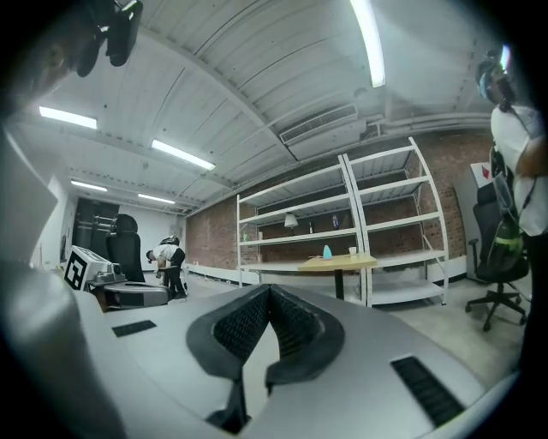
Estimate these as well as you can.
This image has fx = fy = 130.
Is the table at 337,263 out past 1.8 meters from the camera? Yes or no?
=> No.
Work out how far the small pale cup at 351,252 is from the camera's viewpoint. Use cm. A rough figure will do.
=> 108
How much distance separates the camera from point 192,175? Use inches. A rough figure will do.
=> 106
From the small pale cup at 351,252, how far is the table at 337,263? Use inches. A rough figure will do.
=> 12
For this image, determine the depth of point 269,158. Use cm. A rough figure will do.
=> 275
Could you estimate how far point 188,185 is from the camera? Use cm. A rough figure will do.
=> 348
